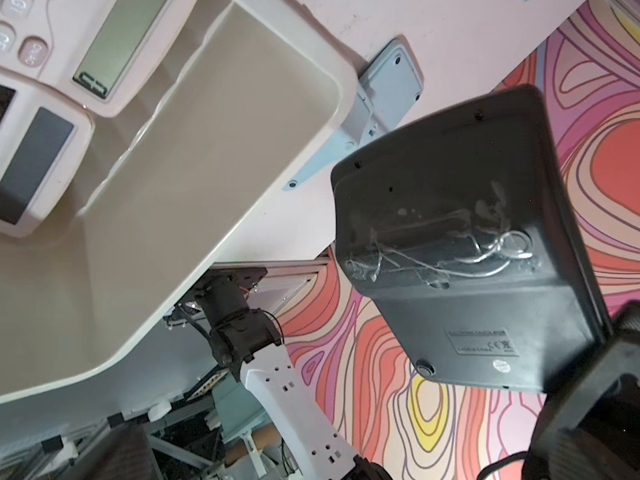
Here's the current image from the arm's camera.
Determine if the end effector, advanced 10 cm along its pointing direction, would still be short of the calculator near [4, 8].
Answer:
yes
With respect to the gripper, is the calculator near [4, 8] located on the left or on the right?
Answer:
left
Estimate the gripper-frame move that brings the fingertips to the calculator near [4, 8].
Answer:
19.2 cm left, 9.5 cm up, 16.9 cm forward
